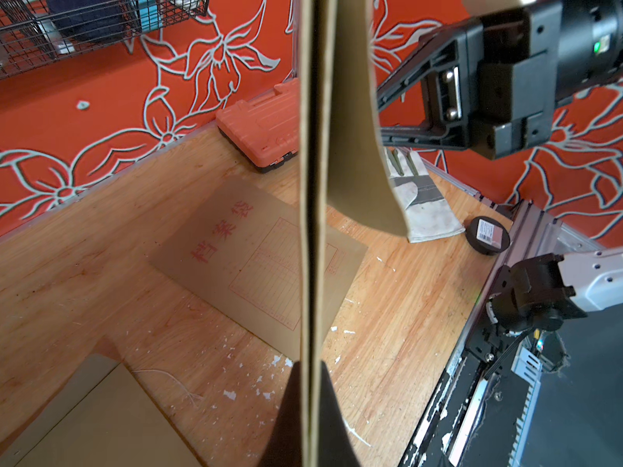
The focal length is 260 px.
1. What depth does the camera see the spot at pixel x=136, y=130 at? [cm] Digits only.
56.8
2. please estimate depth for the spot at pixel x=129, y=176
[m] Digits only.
0.562
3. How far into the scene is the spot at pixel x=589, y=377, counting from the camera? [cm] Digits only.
44.7
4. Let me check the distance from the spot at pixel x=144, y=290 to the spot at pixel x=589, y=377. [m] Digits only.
0.758
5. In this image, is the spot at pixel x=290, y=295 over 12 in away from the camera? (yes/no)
yes
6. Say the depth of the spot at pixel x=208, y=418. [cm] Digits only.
36.9
